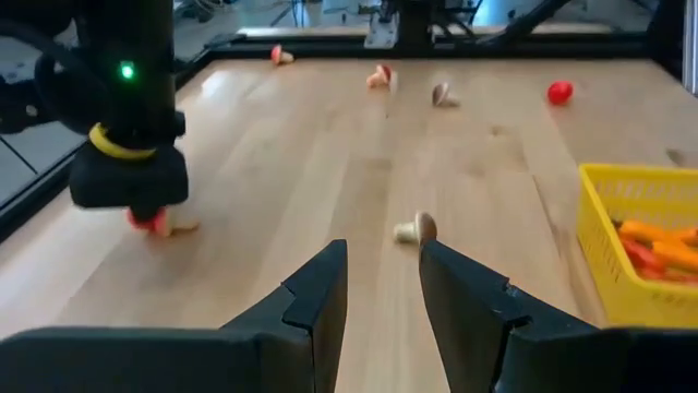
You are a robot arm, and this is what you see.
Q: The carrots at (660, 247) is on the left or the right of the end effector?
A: right
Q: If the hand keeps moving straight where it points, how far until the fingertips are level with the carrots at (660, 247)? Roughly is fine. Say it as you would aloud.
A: thirteen centimetres
